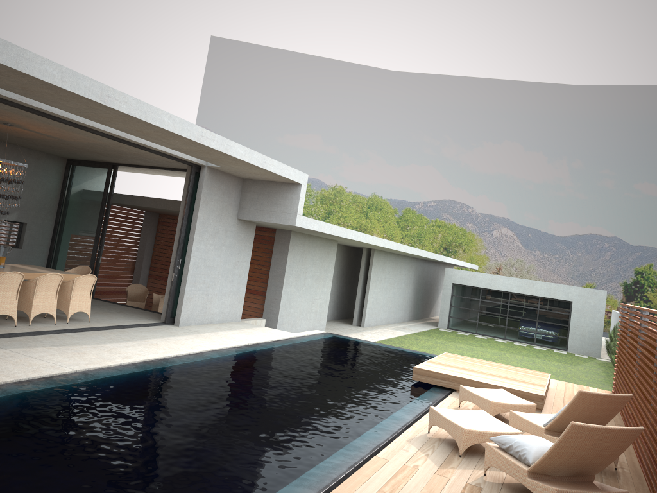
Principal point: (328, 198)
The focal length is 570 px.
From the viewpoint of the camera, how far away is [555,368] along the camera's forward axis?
1815 centimetres

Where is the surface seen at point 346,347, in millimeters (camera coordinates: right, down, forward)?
(381, 3093, 11798)

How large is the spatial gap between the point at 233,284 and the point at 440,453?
7914mm

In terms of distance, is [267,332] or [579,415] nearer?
[579,415]

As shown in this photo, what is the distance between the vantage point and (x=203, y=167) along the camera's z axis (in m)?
11.6

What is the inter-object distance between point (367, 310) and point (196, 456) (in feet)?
56.0

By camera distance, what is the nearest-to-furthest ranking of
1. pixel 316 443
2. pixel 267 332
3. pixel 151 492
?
pixel 151 492 < pixel 316 443 < pixel 267 332

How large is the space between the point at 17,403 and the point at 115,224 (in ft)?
38.1

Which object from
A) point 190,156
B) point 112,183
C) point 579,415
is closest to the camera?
point 579,415

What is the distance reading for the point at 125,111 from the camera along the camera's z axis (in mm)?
7453

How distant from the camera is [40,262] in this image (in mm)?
13830

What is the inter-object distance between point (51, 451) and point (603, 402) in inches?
209

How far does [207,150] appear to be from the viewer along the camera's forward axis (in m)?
9.58

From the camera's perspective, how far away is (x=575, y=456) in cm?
460

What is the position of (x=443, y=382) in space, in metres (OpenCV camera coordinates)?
(1.83, 2.92, 8.99)

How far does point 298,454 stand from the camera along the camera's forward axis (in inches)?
203

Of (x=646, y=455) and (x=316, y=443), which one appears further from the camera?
(x=646, y=455)

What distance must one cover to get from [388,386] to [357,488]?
4.17 metres

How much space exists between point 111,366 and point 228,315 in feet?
18.1

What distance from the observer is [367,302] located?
21.5m

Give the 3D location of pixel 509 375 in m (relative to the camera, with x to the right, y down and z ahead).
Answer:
(3.12, 3.04, 9.79)

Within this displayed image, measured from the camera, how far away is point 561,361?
20.4m
